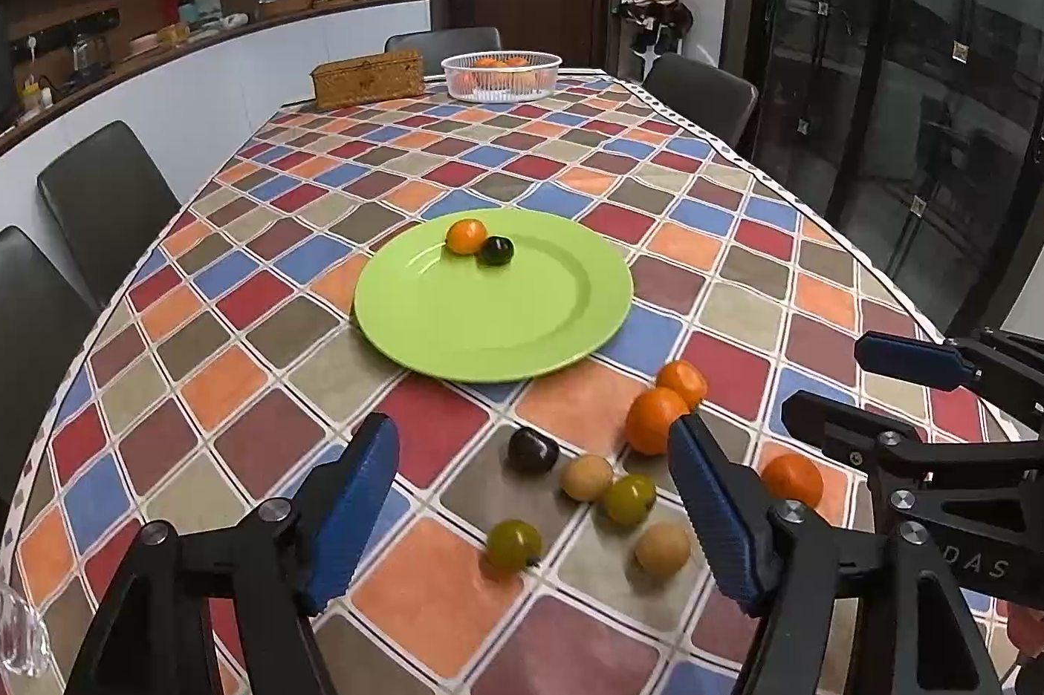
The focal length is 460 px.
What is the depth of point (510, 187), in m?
0.530
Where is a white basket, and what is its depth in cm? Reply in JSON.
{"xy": [473, 83], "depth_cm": 83.6}
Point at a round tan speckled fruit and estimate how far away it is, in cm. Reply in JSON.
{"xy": [589, 476], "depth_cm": 22.1}
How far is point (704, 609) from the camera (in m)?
0.178
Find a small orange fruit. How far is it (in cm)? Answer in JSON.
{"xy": [655, 408], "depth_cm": 23.9}
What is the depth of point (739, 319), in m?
0.349
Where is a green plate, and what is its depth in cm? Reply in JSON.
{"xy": [453, 318], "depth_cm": 34.1}
